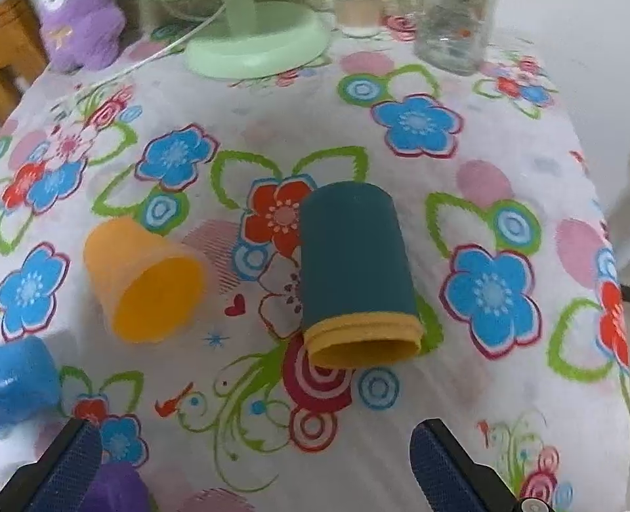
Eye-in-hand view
(1) How far away does pixel 14,230 sit from the point where this was shot (mm)? Roughly is fine.
Solution: roughly 324mm
(2) Which is farther out, pixel 387,390 or pixel 351,329?
Solution: pixel 387,390
(3) Is pixel 548,100 nearer than 840mm to the camera or not? True or false?
Solution: true
(4) What's the range from the camera to pixel 476,346 (mm)? Roughly is fine.
Solution: roughly 248mm
(5) Distance of pixel 268,344 from the lens (mm)? Roughly is fine.
Solution: roughly 255mm
(6) What's the straight distance from pixel 14,230 over to pixel 387,390 (mm)? Roughly is fine.
Solution: roughly 373mm
